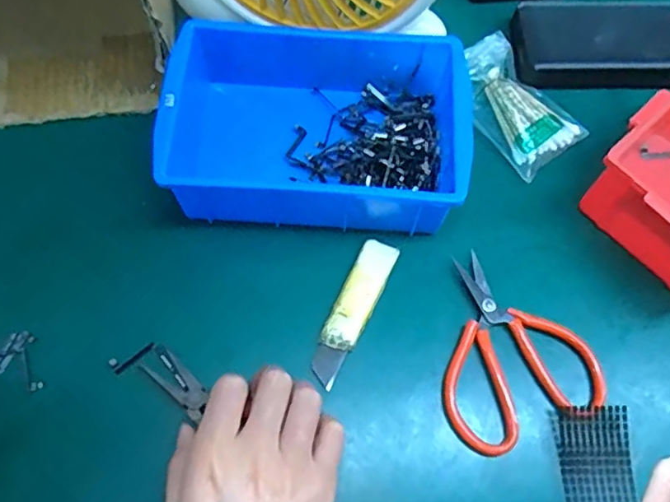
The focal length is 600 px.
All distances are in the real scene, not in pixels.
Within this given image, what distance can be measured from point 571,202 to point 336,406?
229 millimetres

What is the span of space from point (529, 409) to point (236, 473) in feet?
0.627

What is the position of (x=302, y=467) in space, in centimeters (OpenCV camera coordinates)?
(-1.7, 11.6, 32.1)

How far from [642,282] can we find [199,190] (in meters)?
0.311

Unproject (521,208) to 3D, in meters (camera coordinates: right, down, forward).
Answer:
(0.136, -0.031, 0.437)

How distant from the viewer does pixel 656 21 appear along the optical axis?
1.582 ft

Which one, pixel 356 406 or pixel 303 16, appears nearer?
pixel 356 406

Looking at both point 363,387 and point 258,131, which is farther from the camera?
point 258,131

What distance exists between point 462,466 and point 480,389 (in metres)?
0.049

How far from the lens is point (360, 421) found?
377 mm

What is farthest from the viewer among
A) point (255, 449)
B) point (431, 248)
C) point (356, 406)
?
point (431, 248)

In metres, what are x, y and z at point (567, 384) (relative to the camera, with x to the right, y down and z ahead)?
(0.150, 0.086, 0.386)

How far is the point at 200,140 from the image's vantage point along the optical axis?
40.5cm

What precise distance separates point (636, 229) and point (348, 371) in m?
0.217

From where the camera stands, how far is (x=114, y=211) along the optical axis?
42.6 cm

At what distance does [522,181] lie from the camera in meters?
0.443

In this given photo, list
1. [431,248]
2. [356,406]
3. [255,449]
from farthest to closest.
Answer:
[431,248] > [356,406] > [255,449]

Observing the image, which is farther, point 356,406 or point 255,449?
point 356,406

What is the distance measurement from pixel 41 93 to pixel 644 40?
1.553ft

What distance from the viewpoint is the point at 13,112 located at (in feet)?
1.515

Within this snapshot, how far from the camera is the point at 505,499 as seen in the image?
1.194 feet

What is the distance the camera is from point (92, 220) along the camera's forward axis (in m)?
0.425

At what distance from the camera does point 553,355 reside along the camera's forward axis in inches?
15.50
